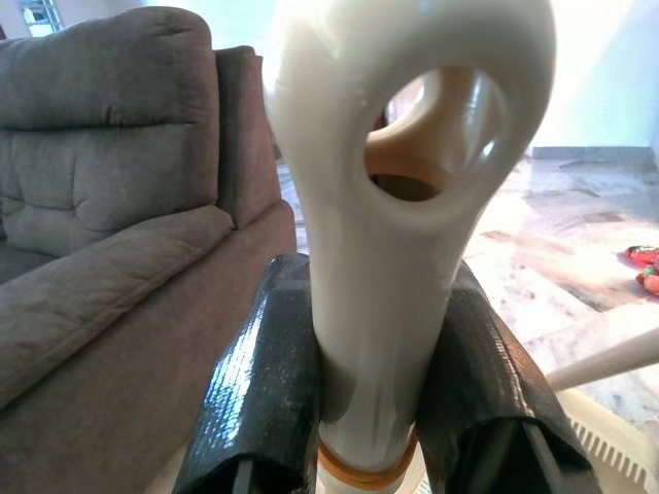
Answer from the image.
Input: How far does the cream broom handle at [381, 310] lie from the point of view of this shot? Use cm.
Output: 5.8 centimeters
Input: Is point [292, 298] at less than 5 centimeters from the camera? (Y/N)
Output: N
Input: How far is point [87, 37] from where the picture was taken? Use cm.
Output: 83.8 centimeters
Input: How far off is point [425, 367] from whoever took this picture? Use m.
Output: 0.066 meters
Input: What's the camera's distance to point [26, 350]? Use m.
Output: 0.567 meters
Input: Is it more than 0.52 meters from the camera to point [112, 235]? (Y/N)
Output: Y
